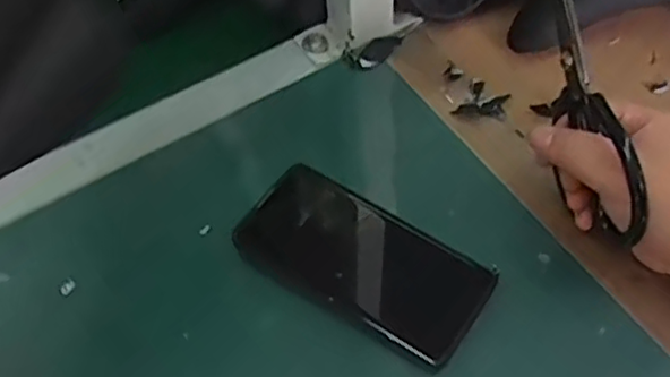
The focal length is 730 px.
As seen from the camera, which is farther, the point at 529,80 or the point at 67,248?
the point at 529,80

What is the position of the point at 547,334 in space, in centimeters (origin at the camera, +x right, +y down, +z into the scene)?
(13.2, 9.1, 44.5)

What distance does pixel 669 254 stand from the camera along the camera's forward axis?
1.397ft

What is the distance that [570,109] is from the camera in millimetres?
447

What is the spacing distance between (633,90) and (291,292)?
1.038ft

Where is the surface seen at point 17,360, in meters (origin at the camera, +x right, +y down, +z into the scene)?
(-0.197, 0.107, 0.470)

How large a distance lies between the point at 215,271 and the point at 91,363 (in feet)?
0.309

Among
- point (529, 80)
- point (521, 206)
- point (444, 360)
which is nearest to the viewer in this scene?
point (444, 360)

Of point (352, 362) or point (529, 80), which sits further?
point (529, 80)

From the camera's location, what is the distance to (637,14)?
0.569 m

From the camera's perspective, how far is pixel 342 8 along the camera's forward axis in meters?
0.575

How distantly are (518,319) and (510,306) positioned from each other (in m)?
0.010

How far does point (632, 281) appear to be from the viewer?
0.465m

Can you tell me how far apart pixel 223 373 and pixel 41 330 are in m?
0.121

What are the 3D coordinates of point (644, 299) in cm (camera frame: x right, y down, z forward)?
(20.1, 7.2, 46.0)

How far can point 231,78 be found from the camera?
1.844 ft

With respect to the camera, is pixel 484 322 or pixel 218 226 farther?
pixel 218 226

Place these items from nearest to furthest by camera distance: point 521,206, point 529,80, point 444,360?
point 444,360 → point 521,206 → point 529,80

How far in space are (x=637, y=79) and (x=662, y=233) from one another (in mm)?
190

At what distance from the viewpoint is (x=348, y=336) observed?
1.500 feet

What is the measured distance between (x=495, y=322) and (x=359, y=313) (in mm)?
86

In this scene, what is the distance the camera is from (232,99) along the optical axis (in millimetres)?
559

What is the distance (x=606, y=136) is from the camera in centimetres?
41.0
